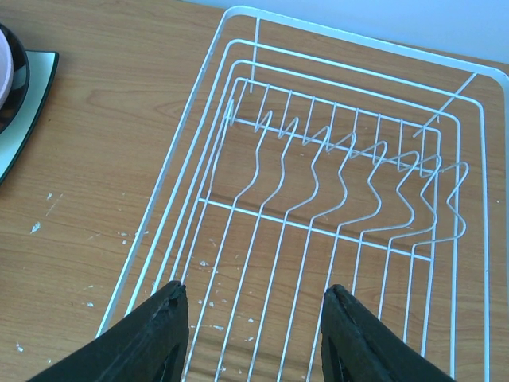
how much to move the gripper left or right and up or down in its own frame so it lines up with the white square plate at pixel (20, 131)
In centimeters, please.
left: 28.3 centimeters / down: 3.5 centimeters
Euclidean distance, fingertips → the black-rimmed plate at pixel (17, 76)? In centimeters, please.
about 40.6 centimeters
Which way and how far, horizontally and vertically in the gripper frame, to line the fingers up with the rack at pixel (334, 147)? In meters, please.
right: 0.099 meters / down: 0.067 meters
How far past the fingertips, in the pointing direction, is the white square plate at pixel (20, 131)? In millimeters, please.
about 281 millimeters
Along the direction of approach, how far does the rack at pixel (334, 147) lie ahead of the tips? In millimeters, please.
about 317 millimeters
